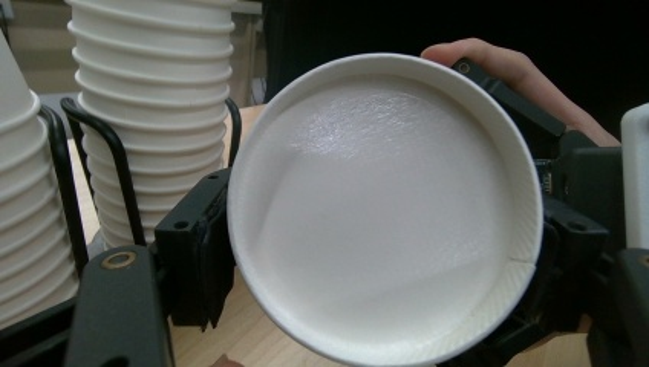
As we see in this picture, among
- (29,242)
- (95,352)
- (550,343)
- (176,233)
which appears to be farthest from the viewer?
(550,343)

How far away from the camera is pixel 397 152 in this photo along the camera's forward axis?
0.261ft

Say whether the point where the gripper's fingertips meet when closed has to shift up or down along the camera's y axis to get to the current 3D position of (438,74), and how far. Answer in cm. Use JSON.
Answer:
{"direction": "up", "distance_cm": 3.2}

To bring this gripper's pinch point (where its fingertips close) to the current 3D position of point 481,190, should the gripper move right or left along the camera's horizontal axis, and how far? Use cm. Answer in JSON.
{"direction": "right", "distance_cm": 2.7}

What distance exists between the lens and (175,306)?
75 millimetres

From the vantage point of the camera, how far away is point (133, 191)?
7.92 inches

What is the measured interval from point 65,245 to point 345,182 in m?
0.183

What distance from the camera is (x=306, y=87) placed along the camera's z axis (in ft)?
0.251

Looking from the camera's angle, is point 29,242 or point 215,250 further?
point 29,242

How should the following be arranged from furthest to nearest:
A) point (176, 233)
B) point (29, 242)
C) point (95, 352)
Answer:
point (29, 242) > point (176, 233) > point (95, 352)

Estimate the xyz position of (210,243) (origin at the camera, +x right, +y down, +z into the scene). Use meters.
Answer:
(-0.026, 0.014, 0.076)

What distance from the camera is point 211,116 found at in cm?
20.9

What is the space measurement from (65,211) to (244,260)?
153 mm

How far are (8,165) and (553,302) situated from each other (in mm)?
199

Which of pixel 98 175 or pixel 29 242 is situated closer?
pixel 29 242

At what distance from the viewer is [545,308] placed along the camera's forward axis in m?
0.077

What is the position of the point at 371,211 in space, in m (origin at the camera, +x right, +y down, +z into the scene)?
(0.011, 0.007, 0.079)

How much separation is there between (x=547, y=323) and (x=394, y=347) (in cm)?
3.8

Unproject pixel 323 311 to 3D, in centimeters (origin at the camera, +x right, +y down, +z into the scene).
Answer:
(0.0, 2.9, 7.6)

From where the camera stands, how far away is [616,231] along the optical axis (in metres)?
0.097

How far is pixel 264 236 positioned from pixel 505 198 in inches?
2.24

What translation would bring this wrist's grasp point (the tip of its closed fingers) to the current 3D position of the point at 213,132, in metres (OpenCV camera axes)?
(-0.082, -0.041, 0.102)

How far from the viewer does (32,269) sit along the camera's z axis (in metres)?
0.165

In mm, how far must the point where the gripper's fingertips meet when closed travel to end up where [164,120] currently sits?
131

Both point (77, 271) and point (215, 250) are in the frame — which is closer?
point (215, 250)

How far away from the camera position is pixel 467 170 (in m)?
0.078

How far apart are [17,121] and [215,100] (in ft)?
0.305
